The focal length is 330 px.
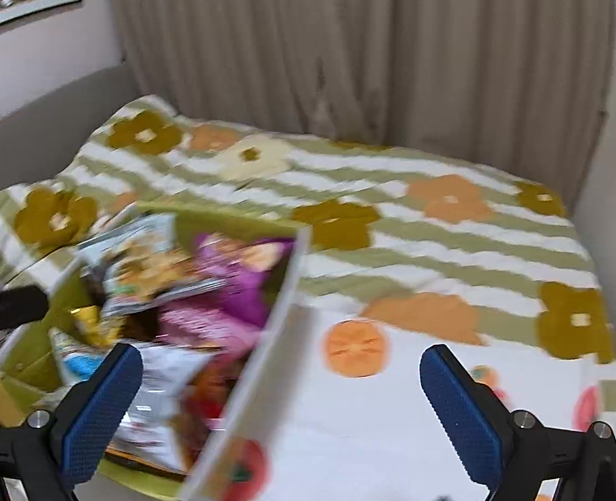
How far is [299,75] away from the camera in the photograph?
1.10 m

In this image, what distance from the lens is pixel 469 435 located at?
75 mm

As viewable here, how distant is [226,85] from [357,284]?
1042mm

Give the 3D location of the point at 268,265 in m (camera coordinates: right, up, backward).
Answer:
(-0.037, -0.015, -0.313)

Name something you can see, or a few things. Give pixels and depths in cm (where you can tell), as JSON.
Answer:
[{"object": "green-lined white box", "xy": [272, 333]}, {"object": "white fruit-print cloth", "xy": [386, 403], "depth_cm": 30.3}, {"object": "purple bag", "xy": [245, 274], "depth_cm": 30.5}]

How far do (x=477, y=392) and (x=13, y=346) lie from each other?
37.9cm

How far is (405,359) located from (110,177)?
3.169 feet

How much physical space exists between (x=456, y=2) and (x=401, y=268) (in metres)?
0.93

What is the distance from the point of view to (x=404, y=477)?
0.795 feet

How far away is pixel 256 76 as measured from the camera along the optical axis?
1177mm

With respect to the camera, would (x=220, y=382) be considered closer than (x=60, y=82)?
Yes

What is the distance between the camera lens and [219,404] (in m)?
0.24

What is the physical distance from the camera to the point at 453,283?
646 mm

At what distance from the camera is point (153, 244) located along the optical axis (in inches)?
11.22

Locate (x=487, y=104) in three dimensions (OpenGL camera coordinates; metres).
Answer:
(0.677, 0.534, -1.005)

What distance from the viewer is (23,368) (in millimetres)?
228

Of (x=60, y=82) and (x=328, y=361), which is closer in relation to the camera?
(x=328, y=361)
